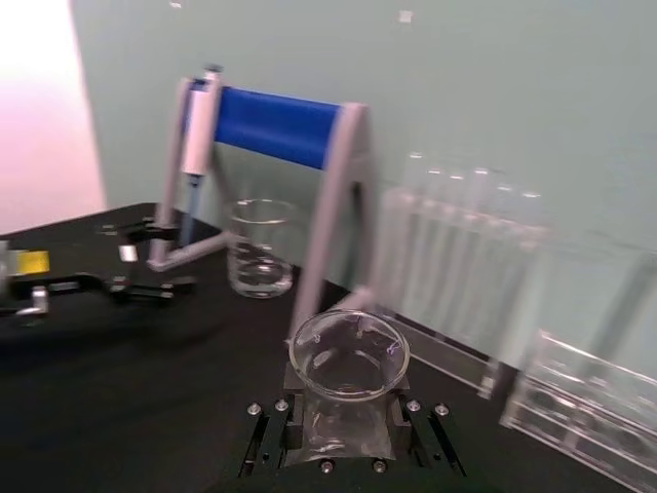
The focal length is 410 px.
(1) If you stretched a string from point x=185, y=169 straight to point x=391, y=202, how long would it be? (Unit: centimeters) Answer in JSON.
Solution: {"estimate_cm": 27}
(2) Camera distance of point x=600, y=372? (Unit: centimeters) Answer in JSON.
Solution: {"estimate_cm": 40}
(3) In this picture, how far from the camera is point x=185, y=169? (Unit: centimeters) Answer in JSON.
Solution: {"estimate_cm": 51}
